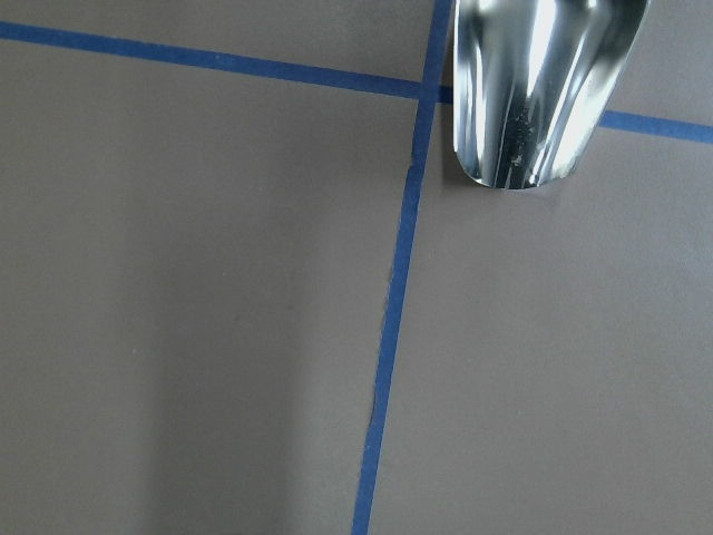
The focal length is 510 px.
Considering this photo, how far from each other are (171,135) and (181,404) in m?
0.162

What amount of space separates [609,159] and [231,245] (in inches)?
9.11

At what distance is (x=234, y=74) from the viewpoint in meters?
0.304

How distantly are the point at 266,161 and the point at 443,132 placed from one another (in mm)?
106

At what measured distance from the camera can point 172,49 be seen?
0.304m

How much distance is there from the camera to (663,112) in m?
0.304

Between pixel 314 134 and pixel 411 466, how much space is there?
0.210 metres

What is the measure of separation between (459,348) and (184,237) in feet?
0.585

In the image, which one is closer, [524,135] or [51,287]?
[524,135]

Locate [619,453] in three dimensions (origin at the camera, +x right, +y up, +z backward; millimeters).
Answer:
(161, -115, -315)

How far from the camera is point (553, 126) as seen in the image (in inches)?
11.20

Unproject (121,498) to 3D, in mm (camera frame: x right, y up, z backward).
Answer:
(-146, -144, -318)

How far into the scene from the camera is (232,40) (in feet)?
0.995

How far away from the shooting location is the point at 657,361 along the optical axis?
12.29 inches

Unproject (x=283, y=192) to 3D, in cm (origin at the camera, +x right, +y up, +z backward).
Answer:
(-4.4, 4.4, -30.7)

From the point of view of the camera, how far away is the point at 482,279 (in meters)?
0.309

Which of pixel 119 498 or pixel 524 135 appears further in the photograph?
pixel 119 498

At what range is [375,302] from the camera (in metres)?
0.310

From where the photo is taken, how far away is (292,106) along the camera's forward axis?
305 mm

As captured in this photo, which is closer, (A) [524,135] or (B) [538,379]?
(A) [524,135]

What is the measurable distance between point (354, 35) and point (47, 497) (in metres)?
0.339
